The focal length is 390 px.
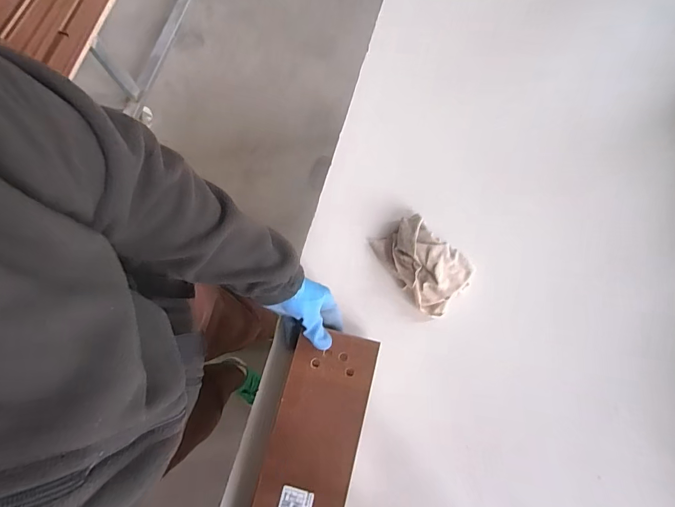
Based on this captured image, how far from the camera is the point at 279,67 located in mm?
1791

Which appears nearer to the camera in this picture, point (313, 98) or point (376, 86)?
point (376, 86)

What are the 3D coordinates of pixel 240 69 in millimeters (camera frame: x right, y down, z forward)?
(-444, -846, 1774)

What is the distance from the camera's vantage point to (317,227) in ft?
2.100

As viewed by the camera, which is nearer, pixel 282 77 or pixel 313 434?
pixel 313 434

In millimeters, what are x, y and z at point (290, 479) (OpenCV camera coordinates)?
(-61, 295, 505)

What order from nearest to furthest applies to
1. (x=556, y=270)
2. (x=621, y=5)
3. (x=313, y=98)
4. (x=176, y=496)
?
(x=556, y=270) → (x=621, y=5) → (x=176, y=496) → (x=313, y=98)

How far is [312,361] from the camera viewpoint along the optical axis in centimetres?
53.8

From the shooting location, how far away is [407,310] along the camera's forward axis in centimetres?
58.1

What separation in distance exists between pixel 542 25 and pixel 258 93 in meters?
1.259

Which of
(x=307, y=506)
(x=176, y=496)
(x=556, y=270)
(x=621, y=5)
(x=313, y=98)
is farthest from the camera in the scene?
(x=313, y=98)

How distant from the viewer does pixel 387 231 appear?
2.032ft

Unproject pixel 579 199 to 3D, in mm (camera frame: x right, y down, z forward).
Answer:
(438, -98, 694)

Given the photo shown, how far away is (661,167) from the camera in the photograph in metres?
0.661

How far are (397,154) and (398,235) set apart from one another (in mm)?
245

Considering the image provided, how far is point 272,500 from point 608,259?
2.142ft

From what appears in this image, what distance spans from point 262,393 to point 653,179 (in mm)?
737

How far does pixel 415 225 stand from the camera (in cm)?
59.3

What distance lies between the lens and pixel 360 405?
0.516 m

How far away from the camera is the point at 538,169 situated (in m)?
0.730

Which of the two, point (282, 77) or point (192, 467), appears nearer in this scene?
point (192, 467)

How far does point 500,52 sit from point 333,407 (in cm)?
74.7

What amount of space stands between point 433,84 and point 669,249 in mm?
516
